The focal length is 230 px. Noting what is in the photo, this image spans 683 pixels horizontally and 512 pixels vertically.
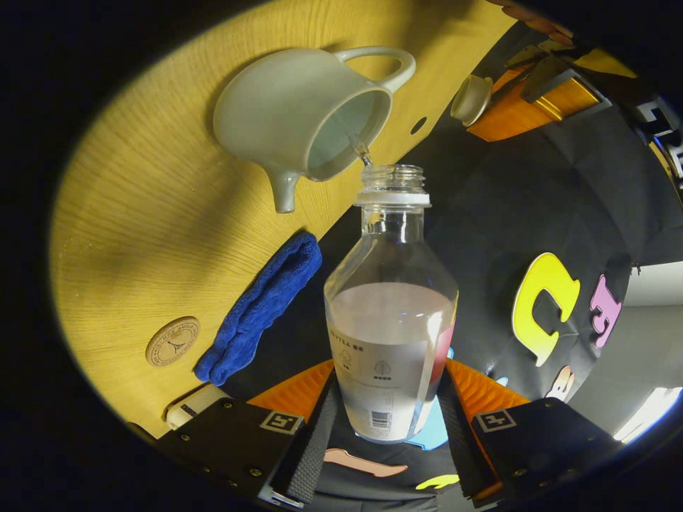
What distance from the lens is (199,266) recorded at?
0.704 ft

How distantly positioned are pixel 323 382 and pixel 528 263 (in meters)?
0.546

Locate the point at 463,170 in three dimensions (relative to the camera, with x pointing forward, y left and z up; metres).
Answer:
(0.456, -0.288, 0.247)

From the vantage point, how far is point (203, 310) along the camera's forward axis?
0.264 m

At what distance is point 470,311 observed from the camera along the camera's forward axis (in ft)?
1.289

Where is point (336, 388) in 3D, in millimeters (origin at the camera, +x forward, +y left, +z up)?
(105, 7, -83)

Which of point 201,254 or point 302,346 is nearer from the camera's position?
point 201,254

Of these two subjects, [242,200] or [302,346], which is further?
[302,346]

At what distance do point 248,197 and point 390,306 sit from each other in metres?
0.206

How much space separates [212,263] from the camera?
0.233m

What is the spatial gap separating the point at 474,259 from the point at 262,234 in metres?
0.404

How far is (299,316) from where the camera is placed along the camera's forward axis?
41.6 cm

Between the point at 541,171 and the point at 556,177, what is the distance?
0.199 feet

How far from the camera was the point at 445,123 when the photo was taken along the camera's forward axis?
1.411 ft

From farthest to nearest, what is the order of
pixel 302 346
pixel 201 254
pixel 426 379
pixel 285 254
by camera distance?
1. pixel 302 346
2. pixel 285 254
3. pixel 201 254
4. pixel 426 379

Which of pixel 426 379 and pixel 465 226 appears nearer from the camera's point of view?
pixel 426 379

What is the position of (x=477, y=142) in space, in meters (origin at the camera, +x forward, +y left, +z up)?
(0.420, -0.322, 0.335)

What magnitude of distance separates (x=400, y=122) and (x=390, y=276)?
0.383m

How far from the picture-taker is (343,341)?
7.8cm

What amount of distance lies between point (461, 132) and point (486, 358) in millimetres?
632

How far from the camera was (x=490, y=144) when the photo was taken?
409 mm

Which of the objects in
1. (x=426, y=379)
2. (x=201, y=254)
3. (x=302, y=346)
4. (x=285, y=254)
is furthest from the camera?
(x=302, y=346)

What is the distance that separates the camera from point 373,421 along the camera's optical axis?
0.087 m
